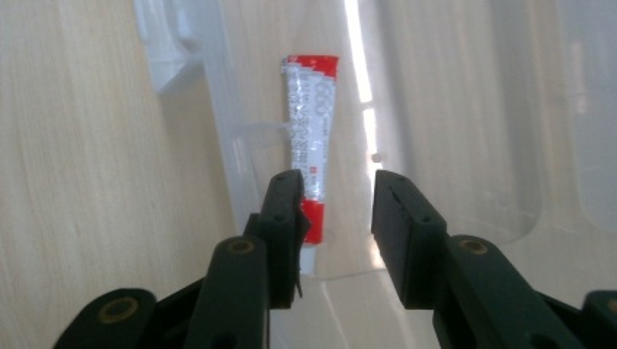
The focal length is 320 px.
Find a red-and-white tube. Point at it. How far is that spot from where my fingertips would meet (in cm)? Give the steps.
Where the fingertips would meet: at (333, 192), depth ≈ 11.2 cm
Red-and-white tube: at (309, 69), depth ≈ 18.5 cm
Ahead = object depth − fingertip depth = 18.5 − 11.2 = 7.3 cm
Right of the fingertips ≈ -0.8 cm
Down from the fingertips ≈ -6.8 cm
Total distance = √(ahead² + right² + down²) = √(7.3² + (-0.8)² + (-6.8)²) = 10.0 cm
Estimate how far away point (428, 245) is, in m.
0.073
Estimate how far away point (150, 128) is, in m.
0.193
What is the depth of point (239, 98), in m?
0.196
